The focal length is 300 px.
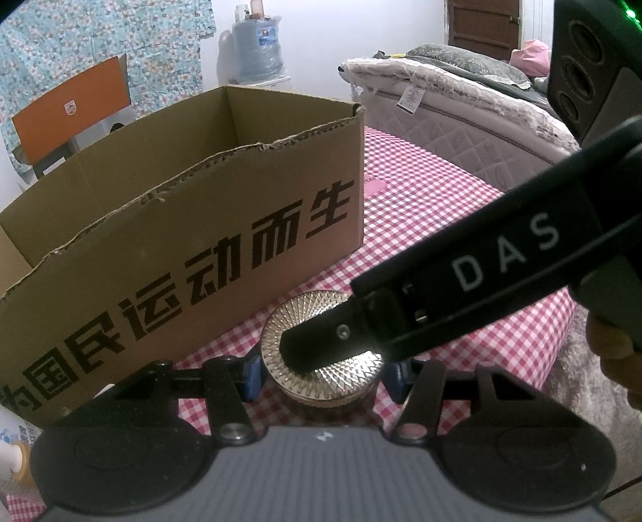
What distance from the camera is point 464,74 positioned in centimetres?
52.4

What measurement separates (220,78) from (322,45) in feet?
2.338

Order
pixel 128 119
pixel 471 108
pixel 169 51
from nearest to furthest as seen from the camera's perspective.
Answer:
pixel 471 108, pixel 128 119, pixel 169 51

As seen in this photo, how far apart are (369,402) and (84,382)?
0.551 ft

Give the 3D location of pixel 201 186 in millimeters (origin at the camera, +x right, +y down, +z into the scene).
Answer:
(-54, -38, 119)

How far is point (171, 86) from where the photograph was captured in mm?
1293

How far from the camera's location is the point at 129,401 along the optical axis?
6.3 cm

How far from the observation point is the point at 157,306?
0.140 metres

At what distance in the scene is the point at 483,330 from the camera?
0.561ft

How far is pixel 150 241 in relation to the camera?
117 mm

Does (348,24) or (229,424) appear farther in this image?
(348,24)

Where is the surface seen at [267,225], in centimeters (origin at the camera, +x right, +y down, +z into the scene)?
(-3.1, -2.6, 15.8)

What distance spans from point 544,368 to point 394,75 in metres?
0.648

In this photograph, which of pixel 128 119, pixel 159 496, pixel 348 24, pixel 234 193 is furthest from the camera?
pixel 348 24

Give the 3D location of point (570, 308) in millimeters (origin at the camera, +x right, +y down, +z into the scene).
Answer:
(193, 28, 178)

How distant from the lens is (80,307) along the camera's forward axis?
107 mm

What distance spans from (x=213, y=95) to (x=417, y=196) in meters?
0.241

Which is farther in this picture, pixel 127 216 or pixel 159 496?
pixel 127 216

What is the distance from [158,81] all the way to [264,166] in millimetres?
1737

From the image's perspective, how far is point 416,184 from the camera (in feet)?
0.958

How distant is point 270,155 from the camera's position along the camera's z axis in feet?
0.435

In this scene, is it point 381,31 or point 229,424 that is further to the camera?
point 381,31

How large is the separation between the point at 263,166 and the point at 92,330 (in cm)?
12.1
